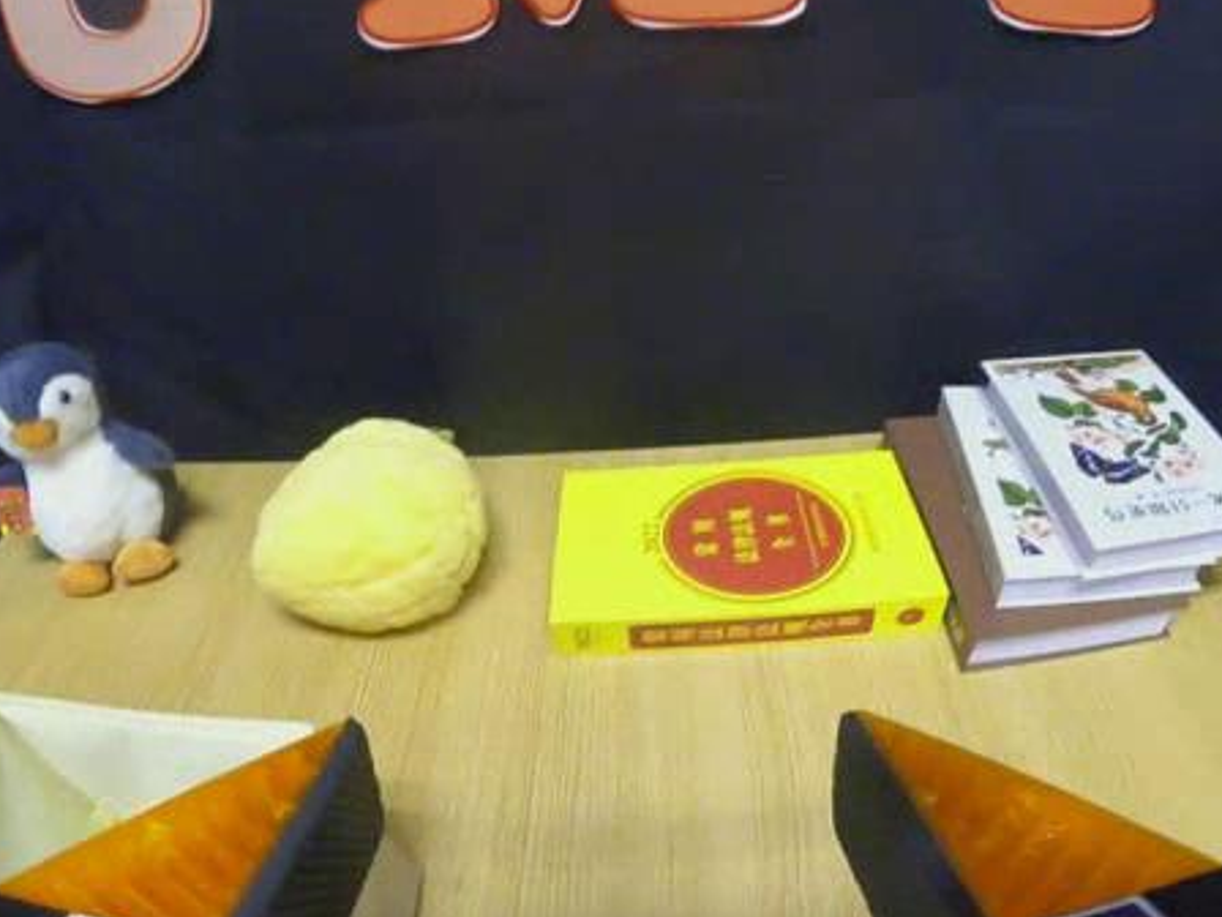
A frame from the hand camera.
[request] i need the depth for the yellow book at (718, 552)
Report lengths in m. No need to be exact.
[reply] I'd estimate 0.62 meters.
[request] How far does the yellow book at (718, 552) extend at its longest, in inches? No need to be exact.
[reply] It measures roughly 11 inches.
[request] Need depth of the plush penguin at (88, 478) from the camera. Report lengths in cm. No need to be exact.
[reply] That's 64 centimeters.
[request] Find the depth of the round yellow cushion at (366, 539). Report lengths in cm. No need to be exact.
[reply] Approximately 57 centimeters.
